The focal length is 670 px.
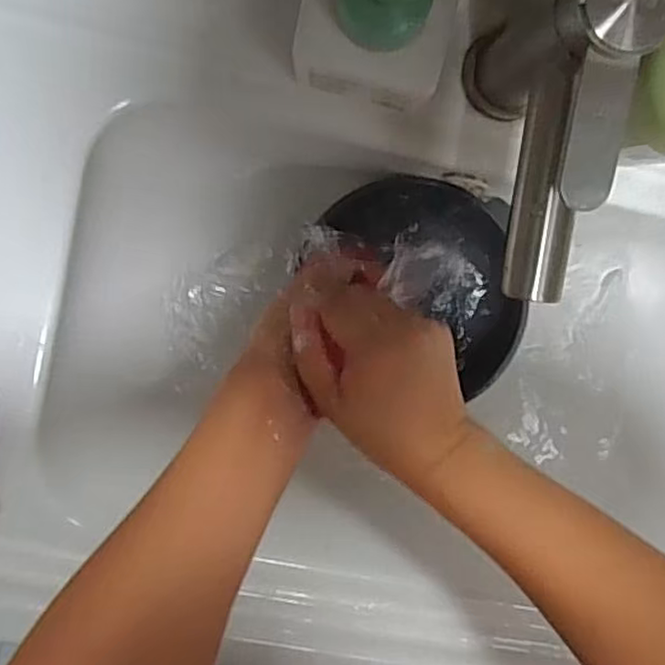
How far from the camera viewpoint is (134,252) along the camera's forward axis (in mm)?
466

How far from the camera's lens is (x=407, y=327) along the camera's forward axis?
1.127 ft

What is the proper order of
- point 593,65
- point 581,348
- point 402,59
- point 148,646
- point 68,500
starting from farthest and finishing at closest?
point 581,348, point 68,500, point 402,59, point 148,646, point 593,65

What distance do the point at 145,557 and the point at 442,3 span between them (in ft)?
0.965

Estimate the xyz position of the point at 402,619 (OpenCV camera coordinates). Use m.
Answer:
(0.048, 0.191, 0.449)

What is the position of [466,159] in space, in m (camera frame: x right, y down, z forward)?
(0.085, -0.109, 0.411)

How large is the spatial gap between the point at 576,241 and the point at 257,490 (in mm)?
350

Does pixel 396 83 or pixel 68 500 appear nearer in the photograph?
pixel 396 83

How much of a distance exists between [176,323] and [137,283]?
0.047 metres

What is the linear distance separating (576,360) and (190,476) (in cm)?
34.5

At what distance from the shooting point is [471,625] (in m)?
0.447

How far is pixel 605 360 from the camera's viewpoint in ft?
1.744

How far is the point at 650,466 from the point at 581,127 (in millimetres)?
349

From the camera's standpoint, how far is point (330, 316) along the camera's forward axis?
0.341 m

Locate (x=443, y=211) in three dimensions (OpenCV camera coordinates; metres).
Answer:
(0.083, -0.090, 0.488)

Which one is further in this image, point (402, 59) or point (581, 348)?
point (581, 348)

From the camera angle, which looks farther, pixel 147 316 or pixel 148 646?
pixel 147 316

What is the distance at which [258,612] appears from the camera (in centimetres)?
42.6

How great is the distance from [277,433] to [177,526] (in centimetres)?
7.0

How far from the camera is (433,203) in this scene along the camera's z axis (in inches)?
19.08

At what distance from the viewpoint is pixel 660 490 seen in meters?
0.499

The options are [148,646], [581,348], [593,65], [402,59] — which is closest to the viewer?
[593,65]

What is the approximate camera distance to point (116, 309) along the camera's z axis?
46.3cm
